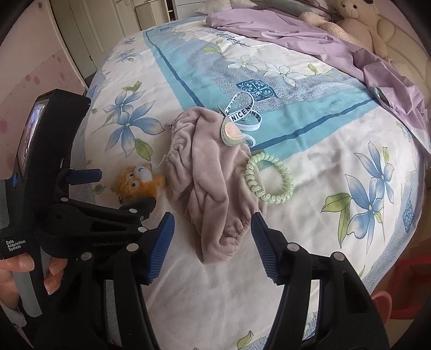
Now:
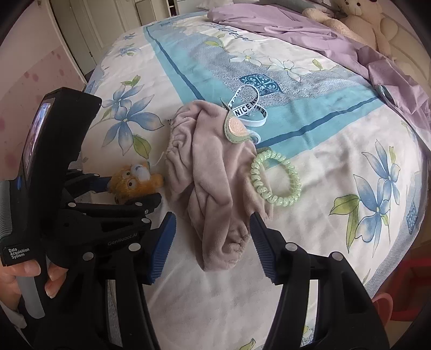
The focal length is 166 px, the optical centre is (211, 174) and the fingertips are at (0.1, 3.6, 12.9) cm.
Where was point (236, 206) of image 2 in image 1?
[232, 203]
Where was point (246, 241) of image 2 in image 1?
[241, 236]
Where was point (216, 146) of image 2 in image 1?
[214, 149]
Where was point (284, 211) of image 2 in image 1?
[277, 208]
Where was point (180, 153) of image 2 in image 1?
[181, 155]
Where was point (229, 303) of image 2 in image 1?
[227, 294]
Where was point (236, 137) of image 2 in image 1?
[231, 141]
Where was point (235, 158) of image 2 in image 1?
[231, 159]
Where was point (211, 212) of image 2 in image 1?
[209, 209]
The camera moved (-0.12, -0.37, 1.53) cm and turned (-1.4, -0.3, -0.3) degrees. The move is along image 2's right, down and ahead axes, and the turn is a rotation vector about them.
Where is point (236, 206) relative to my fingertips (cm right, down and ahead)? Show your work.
In image 1: (232, 203)
Lens distortion: small
Without the rotation = (232, 203) rotated by (1.4, 0.3, 0.3) degrees = (233, 199)
Shift in y = 199 − 206 = -7 px, too small to triangulate
Estimated depth ≈ 14.9 cm
Right of the camera = (x − centre x) × depth / focal length = (236 − 211) × 14.9 / 166 = 2.2 cm
Down from the camera = (y − centre y) × depth / focal length = (206 − 174) × 14.9 / 166 = 2.9 cm
Offset = (right, down, depth) − fingertips = (2.2, 2.9, 14.9) − (0.1, 3.6, 12.9) = (2.1, -0.7, 2.0) cm
Between the fingers? no
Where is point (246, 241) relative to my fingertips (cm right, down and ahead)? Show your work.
In image 1: (241, 236)
Lens distortion: too large to triangulate
Estimated depth ≈ 13.2 cm
Right of the camera ≈ 2.9 cm
Down from the camera ≈ 5.8 cm
Offset = (right, down, depth) − fingertips = (2.9, 5.8, 13.2) − (0.1, 3.6, 12.9) = (2.8, 2.2, 0.3) cm
Between the fingers? no
